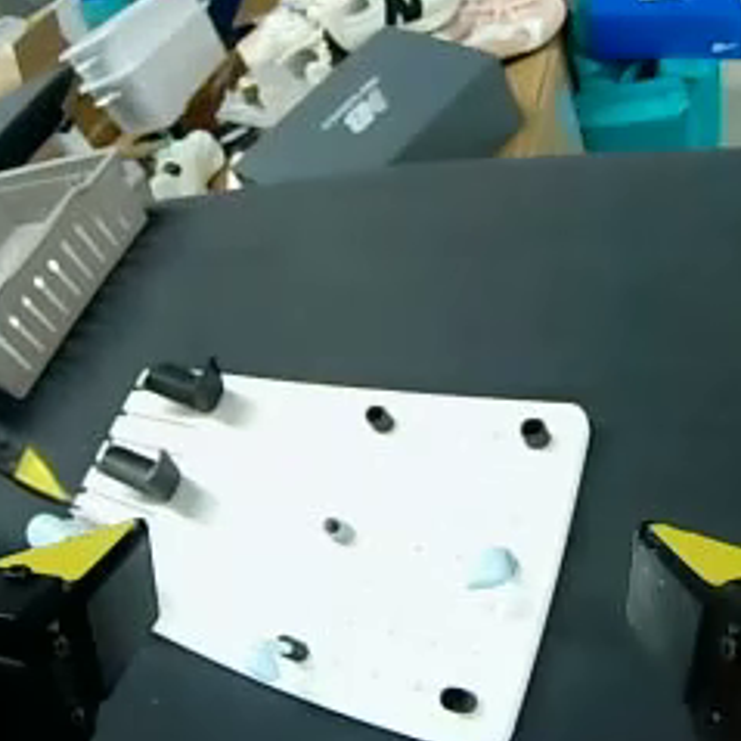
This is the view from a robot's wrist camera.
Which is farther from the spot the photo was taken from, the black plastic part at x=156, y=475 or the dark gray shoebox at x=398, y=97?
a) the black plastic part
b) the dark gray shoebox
b
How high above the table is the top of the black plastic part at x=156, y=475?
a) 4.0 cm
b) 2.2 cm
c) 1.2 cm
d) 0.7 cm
a
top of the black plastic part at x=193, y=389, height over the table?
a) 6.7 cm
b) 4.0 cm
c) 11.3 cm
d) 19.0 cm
b
